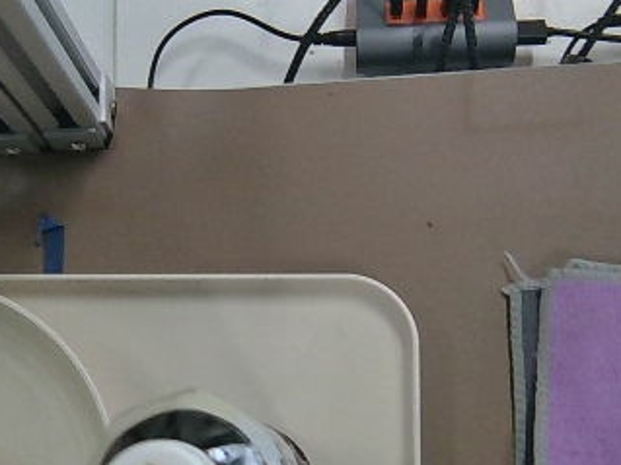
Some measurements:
From where this photo was taken, how far away is the surface at [111, 181]? Answer in centimetres.
=> 45cm
The surface at [108, 61] is it farther from camera than the surface at [145, 358]? (yes/no)
=> yes
how far away is the surface at [376, 123] from the camera in this shot
Answer in centimetres.
=> 46cm
what depth is the surface at [456, 133] at
Answer in centimetres.
=> 46cm
Depth of the surface at [581, 100] from the viewer? Answer in centimetres.
=> 46cm
